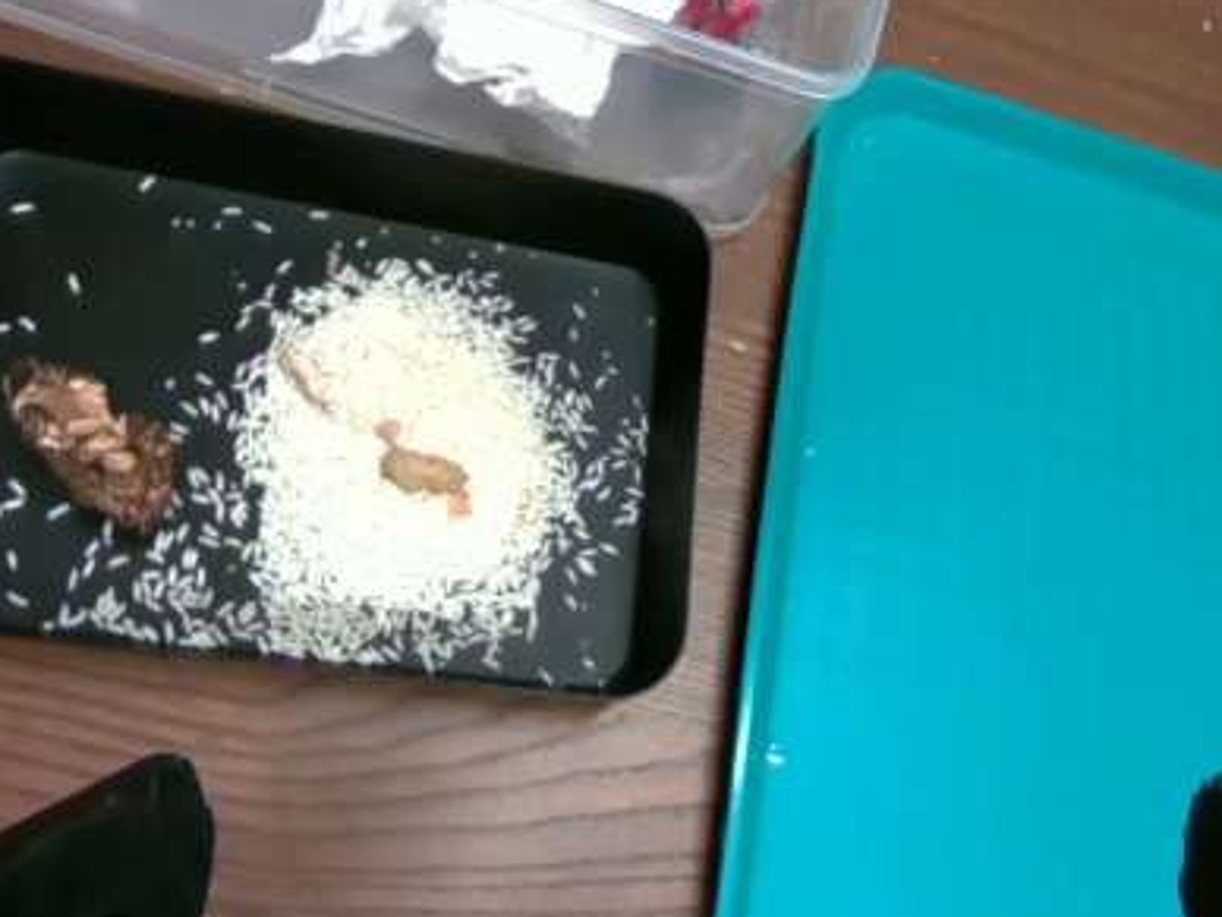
(1) Work out how far the brown scrap is from the camera's viewpoint. Answer in inches.
Solution: 12.2
(2) Does the brown scrap stretch wider than 0.4 in?
Solution: yes
